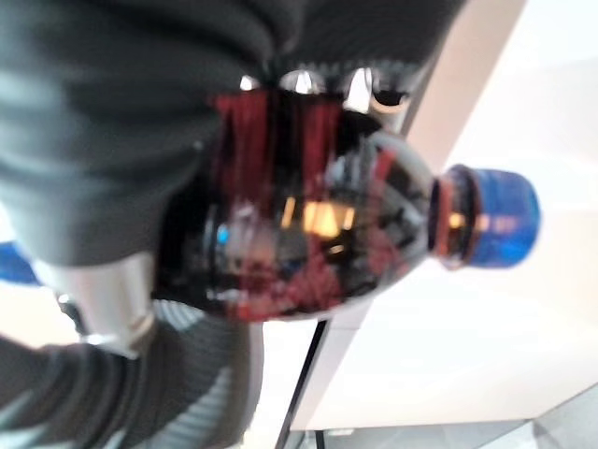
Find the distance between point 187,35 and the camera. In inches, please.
roughly 1.8 in
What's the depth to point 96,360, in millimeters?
roughly 98 mm
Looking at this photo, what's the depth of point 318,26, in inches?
roughly 2.4 in
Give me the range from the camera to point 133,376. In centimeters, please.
roughly 10.3 cm
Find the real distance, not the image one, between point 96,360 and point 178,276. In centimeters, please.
roughly 4.3 cm
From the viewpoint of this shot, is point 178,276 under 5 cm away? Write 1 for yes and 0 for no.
0
